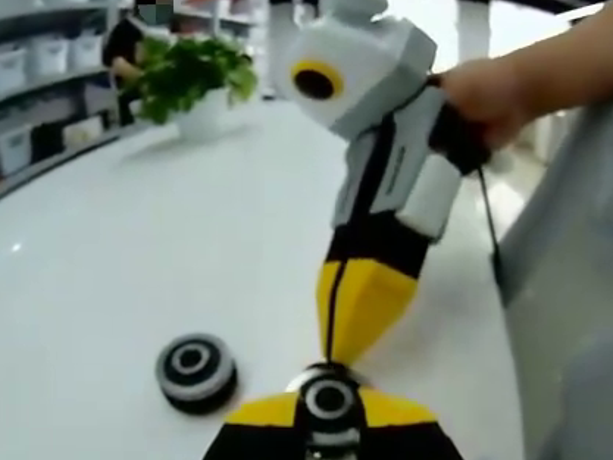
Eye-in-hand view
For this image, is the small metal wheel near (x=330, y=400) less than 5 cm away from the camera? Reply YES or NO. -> NO
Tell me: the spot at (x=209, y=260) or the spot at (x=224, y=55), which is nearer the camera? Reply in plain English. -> The spot at (x=209, y=260) is nearer the lens.
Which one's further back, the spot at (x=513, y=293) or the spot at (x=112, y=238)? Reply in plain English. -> The spot at (x=112, y=238) is the farther one.
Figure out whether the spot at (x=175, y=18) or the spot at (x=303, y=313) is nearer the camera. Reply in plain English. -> The spot at (x=303, y=313) is closer to the camera.
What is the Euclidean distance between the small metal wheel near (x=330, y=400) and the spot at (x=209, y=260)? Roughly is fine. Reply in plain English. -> Somewhere around 17 cm.
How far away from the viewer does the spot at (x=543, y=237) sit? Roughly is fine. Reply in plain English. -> Roughly 20 cm.
